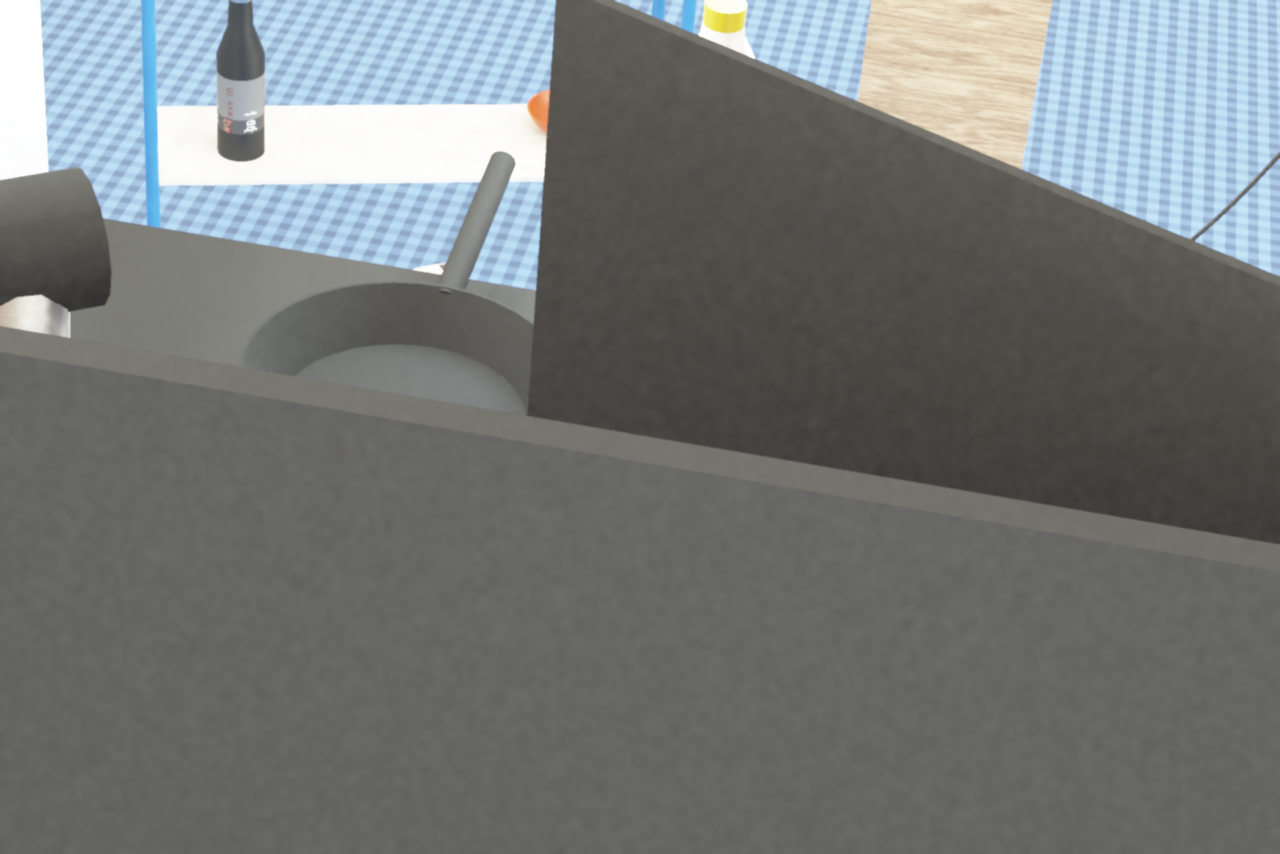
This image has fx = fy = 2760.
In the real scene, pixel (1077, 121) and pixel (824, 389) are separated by 2.93 m, point to point.
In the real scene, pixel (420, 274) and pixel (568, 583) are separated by 0.98 m, point to point.
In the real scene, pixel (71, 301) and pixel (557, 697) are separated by 0.40 m, point to point.
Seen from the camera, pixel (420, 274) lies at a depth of 2.22 m.
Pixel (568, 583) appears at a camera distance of 1.27 m.
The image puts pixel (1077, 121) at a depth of 4.38 m.
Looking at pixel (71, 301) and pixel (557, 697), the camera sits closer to pixel (557, 697).
